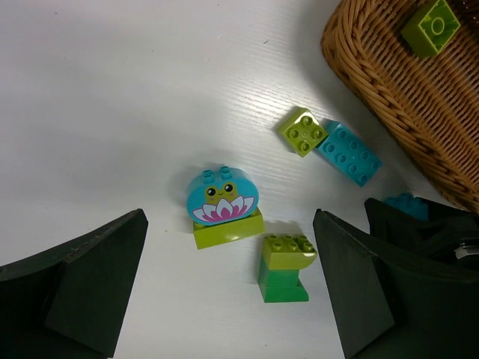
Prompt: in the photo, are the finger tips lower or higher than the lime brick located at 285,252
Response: Higher.

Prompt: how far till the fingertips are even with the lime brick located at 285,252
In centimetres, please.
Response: Roughly 4.5 cm.

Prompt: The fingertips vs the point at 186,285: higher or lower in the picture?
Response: Higher.

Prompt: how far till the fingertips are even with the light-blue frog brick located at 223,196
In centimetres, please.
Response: Roughly 7.0 cm.

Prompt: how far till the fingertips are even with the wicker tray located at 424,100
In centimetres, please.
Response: Roughly 15.7 cm.

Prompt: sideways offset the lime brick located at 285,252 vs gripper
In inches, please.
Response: 1.9 in to the right.

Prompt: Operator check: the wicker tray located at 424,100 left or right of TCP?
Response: Right.

